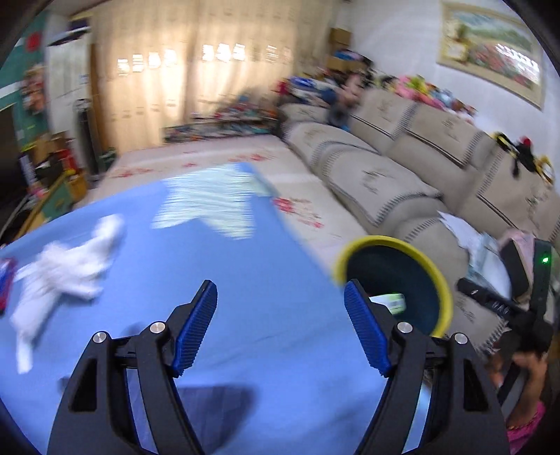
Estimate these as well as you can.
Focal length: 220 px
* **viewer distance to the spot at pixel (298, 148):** 176.4 cm
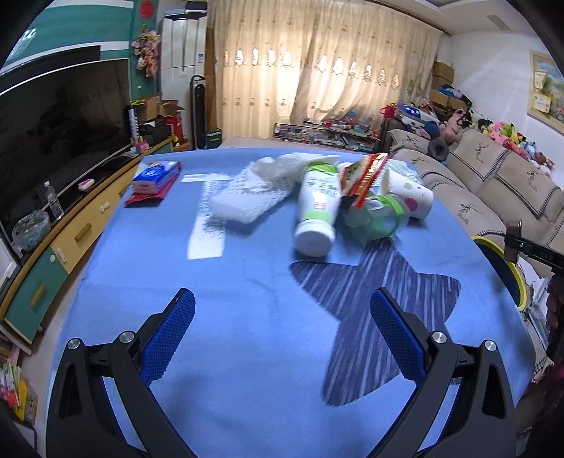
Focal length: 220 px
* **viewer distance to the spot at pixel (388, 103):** 225.3 cm
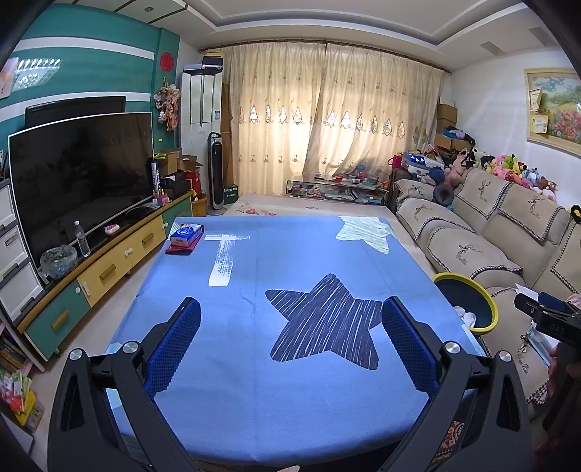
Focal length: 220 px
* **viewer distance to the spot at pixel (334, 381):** 24.0 cm
